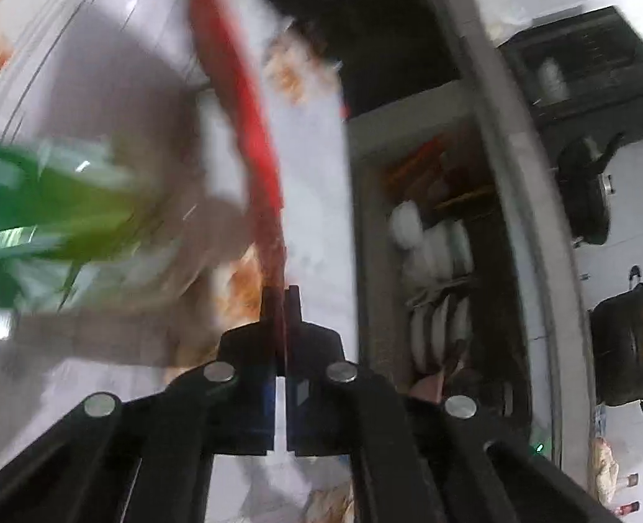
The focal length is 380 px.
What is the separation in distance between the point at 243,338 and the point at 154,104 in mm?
180

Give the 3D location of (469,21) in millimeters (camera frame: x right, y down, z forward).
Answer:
(415, -613, 814)

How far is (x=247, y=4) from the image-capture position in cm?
34.6

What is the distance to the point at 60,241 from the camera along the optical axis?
87 millimetres

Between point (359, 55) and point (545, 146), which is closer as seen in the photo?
point (545, 146)

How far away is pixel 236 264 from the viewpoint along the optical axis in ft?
0.843

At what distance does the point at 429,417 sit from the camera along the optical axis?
0.078 metres

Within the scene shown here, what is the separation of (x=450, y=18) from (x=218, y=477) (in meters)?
1.059

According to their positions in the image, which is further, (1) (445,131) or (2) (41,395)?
(1) (445,131)

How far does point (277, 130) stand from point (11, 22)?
25.6cm

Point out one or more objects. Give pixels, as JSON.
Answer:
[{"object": "flat red packet", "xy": [242, 107]}, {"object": "pot", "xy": [639, 337]}]

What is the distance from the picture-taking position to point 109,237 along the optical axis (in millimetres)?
105

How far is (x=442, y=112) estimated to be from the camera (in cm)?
89.9

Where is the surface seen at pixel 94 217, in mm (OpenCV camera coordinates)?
(-68, -12, 99)

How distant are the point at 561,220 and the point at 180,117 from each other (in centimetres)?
68.8

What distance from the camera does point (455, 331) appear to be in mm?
842

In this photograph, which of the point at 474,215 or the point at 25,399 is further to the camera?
the point at 474,215

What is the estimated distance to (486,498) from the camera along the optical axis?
0.051 metres
